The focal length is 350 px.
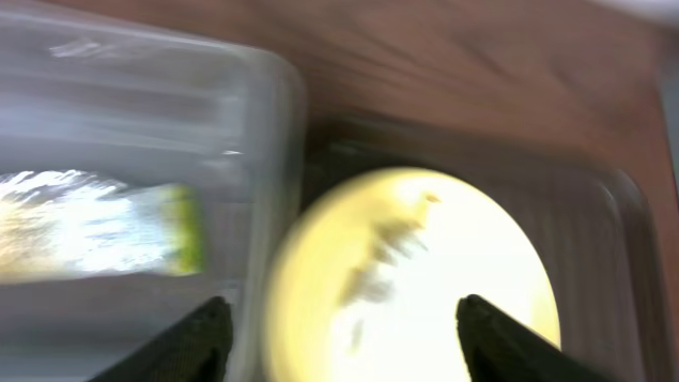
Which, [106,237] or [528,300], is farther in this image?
[528,300]

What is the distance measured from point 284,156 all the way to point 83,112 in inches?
4.88

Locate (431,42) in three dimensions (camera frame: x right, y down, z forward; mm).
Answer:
(76, -123, 286)

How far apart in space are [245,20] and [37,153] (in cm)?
15.5

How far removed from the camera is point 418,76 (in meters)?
0.275

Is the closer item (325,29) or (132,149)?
(132,149)

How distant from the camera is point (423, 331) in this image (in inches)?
8.83

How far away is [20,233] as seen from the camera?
0.611 feet

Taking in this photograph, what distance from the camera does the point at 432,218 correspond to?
9.19 inches

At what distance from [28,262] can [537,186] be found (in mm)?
338

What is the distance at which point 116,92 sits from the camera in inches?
8.61

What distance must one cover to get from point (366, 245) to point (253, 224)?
73 millimetres

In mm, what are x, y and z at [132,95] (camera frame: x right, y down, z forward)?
(-132, -60, 220)

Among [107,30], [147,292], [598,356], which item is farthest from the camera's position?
[598,356]

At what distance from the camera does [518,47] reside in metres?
0.307

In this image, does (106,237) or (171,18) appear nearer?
(106,237)

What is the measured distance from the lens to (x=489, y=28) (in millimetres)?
305

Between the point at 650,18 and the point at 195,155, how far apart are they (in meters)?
0.469

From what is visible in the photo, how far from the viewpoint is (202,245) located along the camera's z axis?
0.681 feet

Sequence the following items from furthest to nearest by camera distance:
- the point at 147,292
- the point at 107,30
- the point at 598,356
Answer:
the point at 598,356 > the point at 107,30 > the point at 147,292

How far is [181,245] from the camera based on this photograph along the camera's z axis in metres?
0.205

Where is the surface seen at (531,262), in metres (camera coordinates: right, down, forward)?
(0.129, 0.048, 0.230)

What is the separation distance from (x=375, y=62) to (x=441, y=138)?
0.077m
